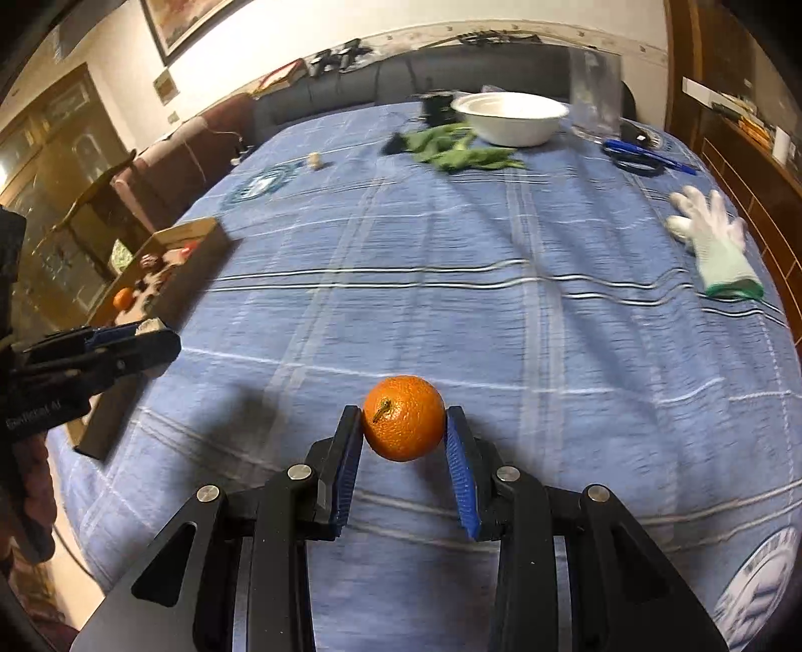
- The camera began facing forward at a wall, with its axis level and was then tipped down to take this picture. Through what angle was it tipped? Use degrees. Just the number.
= 52
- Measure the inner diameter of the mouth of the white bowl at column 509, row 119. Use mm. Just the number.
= 132
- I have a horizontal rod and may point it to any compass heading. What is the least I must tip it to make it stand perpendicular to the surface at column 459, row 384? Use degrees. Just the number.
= 90
